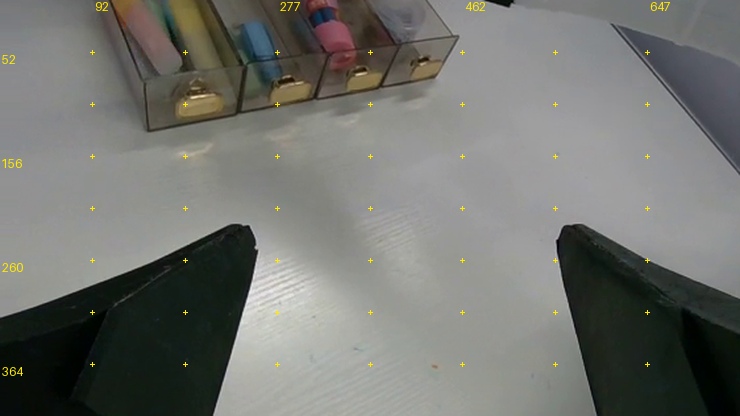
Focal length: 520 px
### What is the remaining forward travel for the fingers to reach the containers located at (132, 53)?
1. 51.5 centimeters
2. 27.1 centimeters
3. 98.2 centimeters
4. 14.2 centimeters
2.

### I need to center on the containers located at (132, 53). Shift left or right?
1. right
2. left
2.

